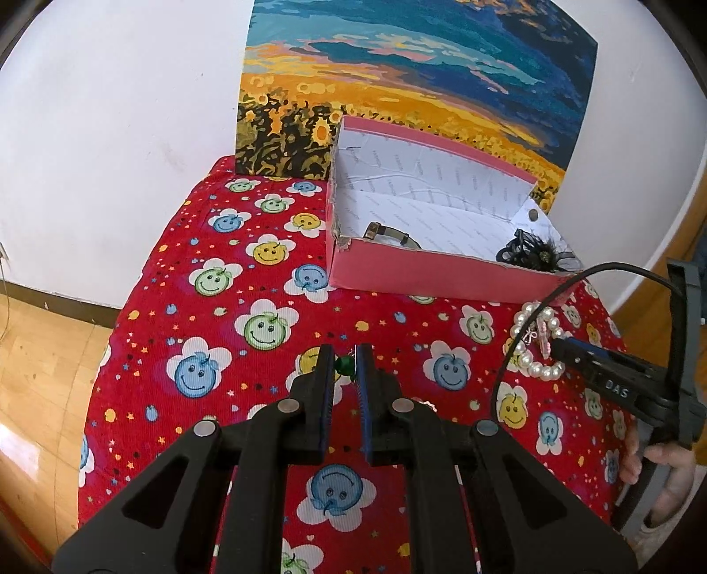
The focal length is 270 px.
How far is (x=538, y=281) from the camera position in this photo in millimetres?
203

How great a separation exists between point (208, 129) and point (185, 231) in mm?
204

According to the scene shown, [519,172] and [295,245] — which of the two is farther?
[519,172]

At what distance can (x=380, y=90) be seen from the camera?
0.258m

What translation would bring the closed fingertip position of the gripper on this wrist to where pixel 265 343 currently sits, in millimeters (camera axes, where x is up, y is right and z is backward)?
(-3, -50, -33)

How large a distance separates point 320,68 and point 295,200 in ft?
0.530

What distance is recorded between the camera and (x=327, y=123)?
28.2cm

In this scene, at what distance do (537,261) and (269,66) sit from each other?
0.362 meters

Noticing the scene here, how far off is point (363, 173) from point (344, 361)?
24.6 centimetres

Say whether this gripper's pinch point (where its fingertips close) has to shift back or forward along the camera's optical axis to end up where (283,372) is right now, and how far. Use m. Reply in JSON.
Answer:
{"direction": "forward", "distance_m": 0.023}

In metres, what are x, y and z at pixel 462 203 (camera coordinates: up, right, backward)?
(0.109, 0.162, -0.341)

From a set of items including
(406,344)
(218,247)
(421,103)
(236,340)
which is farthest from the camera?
(421,103)

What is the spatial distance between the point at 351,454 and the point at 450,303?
0.471 ft

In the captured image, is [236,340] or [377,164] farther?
[377,164]

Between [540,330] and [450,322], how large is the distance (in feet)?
0.312

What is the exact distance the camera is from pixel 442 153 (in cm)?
28.3

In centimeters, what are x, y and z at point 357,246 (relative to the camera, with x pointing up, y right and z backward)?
(2.3, 0.8, -17.4)

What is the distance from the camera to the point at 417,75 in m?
0.244

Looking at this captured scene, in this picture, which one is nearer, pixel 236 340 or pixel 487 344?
pixel 236 340

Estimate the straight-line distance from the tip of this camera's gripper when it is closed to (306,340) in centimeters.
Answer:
4.7

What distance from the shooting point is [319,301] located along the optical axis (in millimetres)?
195

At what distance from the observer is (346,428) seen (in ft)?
0.451

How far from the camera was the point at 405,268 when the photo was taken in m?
0.189

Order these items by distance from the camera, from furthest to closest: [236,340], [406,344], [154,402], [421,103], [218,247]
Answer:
[421,103]
[218,247]
[406,344]
[236,340]
[154,402]

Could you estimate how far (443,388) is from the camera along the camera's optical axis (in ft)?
0.537

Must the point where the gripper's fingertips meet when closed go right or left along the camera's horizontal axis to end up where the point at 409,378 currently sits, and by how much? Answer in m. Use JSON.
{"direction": "right", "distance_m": 0.042}

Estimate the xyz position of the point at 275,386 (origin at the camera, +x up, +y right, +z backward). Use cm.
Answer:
(-6.0, -4.0, -14.6)
